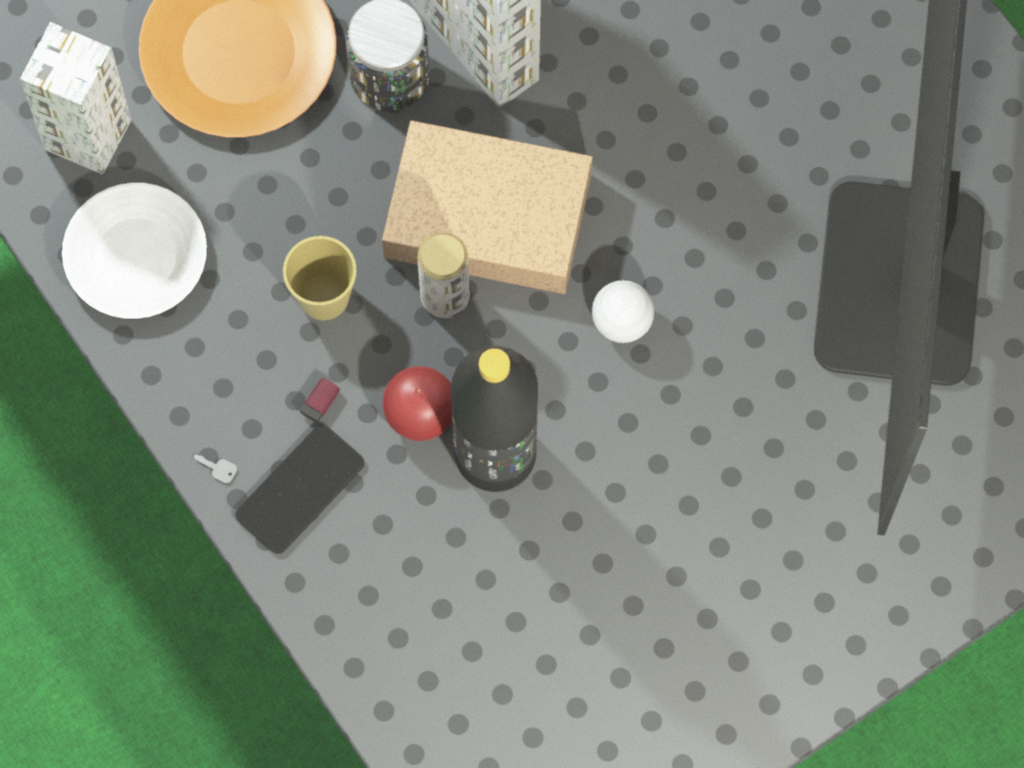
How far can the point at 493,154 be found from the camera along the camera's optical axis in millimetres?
3754

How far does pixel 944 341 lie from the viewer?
374.0 cm

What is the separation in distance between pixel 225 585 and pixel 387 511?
68.3cm

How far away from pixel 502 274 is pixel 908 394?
551 millimetres

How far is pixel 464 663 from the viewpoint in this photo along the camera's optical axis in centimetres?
364.2

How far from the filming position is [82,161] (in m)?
3.795

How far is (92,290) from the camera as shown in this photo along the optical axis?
3751 mm

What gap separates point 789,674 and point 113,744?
1012mm

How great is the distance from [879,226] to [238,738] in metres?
1.075

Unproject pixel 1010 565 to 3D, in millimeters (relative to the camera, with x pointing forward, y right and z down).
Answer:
(3674, 530, 193)

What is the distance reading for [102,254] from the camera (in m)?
3.775

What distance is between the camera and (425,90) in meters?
3.838

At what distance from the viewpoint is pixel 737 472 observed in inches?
145.88

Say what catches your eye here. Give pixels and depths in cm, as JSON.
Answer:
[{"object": "phone", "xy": [300, 489], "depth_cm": 369.1}, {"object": "key", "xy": [219, 469], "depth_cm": 370.2}]

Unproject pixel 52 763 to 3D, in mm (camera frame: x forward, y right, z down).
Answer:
(4257, -566, 467)
